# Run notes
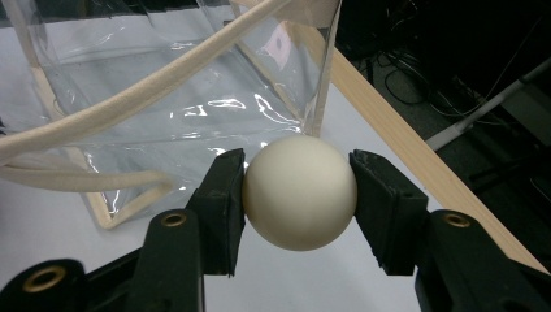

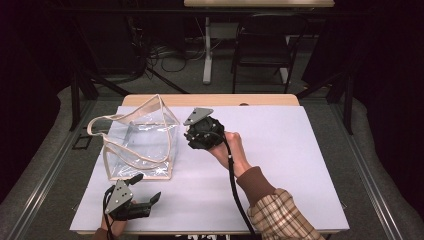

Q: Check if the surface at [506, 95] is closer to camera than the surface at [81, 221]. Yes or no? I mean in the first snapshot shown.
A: No
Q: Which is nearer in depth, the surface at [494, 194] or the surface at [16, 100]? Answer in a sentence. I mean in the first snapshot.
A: The surface at [16, 100] is nearer the lens.
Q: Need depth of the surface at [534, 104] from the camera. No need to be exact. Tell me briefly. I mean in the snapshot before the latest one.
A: About 1.20 m.
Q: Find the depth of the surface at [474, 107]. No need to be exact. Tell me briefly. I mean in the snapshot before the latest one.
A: 1.56 m or so.
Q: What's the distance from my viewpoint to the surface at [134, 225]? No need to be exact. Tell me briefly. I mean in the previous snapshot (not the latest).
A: About 0.24 m from the camera.
